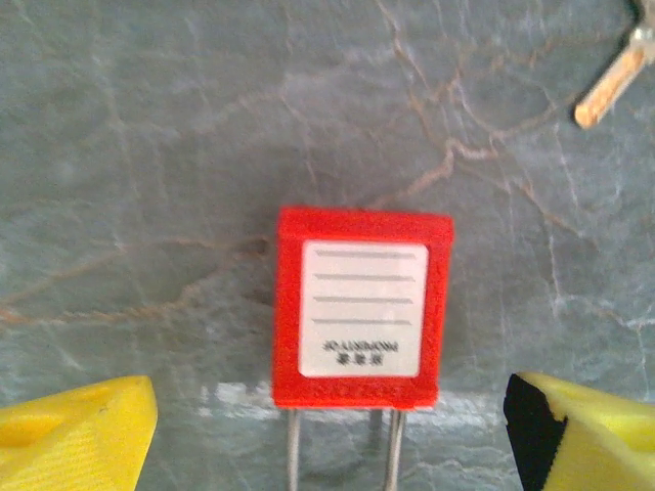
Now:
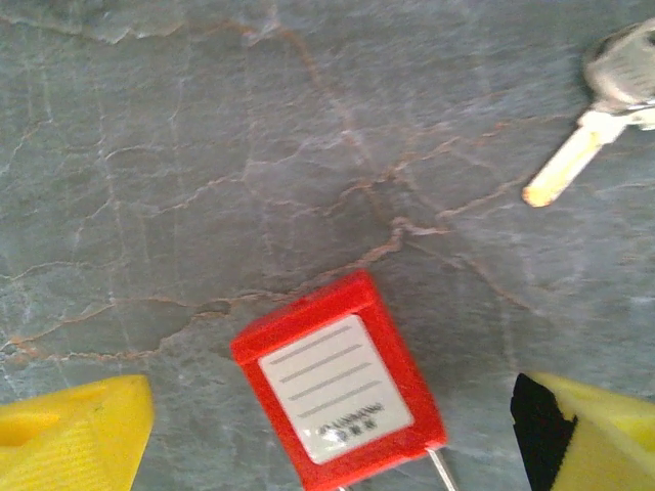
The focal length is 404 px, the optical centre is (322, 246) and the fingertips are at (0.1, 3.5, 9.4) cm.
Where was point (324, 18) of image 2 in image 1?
out of view
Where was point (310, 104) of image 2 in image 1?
[357, 11]
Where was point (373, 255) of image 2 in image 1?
[424, 180]
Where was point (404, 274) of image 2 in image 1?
[456, 200]
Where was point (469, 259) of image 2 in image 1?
[519, 182]
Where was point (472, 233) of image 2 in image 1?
[523, 155]
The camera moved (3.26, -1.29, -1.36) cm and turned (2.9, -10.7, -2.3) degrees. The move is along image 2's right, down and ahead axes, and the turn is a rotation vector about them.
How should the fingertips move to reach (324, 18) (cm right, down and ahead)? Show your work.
Same point in image 1: out of view, so can't triangulate
Estimated depth: about 10.9 cm
Right of the camera = (x - centre x) * depth / focal length = (324 - 322) * 10.9 / 404 = 0.1 cm
Down from the camera = (y - centre y) * depth / focal length = (18 - 246) * 10.9 / 404 = -6.2 cm
From the fingertips = (right, down, depth) - fingertips = (0.1, -6.2, 10.9) - (0.1, 3.5, 9.4) = (0.0, -9.7, 1.5) cm
Between the fingers? no
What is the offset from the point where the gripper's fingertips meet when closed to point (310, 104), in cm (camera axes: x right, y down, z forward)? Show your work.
Same point in image 1: (357, 11)
Lens distortion: small
Corrected for the turn = (357, 11) rotated by (-2.9, 10.7, 2.3) degrees = (442, 33)
Shift in x = 442 - 310 = 132 px
Pixels from centre = 442 - 322 = 120 px
Depth = (focal length * move right - pixels from centre * move ahead) / shift = (404 * 3.26 - 120 * (-1.36)) / 132 = (1317.04 - (-163.2)) / 132 = 1480.24 / 132 = 11.2 cm
Right of the camera = (x - centre x) * depth / focal length = (310 - 322) * 11.2 / 404 = -0.3 cm
Down from the camera = (y - centre y) * depth / focal length = (104 - 246) * 11.2 / 404 = -3.9 cm
From the fingertips = (right, down, depth) - fingertips = (-0.3, -3.9, 11.2) - (0.1, 3.5, 9.4) = (-0.4, -7.4, 1.8) cm
Between the fingers? no
